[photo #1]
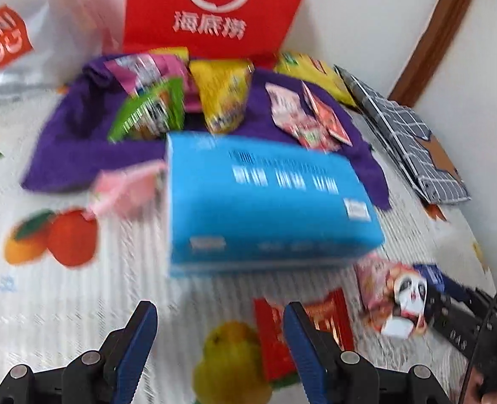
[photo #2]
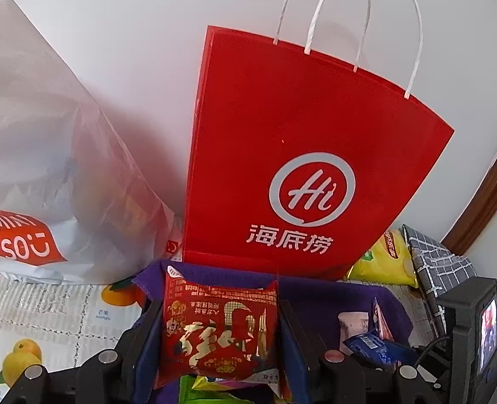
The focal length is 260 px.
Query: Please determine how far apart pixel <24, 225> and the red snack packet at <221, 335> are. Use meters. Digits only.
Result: 0.206
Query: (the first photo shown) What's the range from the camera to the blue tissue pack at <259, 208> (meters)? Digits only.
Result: 0.147
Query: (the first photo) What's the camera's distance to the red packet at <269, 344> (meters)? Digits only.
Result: 0.144
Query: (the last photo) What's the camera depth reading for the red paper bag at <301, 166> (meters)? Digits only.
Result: 0.216
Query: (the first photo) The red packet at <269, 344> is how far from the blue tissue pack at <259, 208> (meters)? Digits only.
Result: 0.084
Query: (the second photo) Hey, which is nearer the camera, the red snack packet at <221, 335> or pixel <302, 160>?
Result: red snack packet at <221, 335>
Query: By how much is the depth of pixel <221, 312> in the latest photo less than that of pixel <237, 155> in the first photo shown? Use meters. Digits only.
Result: 0.074
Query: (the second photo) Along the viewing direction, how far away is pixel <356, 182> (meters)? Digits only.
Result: 0.230
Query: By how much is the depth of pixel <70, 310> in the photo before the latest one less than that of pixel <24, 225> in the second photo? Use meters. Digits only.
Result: 0.042
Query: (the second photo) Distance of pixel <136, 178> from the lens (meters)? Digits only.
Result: 0.249
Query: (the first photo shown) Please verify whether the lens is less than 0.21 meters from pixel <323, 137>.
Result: nope
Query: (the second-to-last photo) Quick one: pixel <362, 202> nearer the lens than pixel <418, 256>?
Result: yep
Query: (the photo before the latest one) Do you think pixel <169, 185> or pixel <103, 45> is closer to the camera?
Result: pixel <169, 185>
